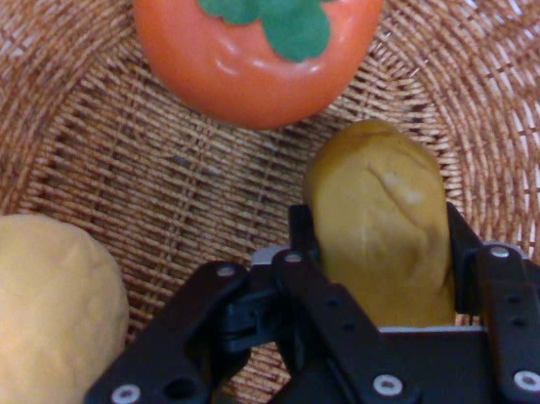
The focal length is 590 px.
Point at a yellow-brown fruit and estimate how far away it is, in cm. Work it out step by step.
Pixel: (385, 227)
Endpoints: (314, 232), (447, 218)
Size in the image = √((447 - 314)² + (232 - 218)²) = 134 px
Actual size ≈ 3.8 cm
Distance = focal length · actual size / size in the image = 590 · 3.8 / 134 = 16.7 cm
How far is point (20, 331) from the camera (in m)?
0.16
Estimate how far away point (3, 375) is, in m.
0.16
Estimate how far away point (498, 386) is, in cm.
9.5
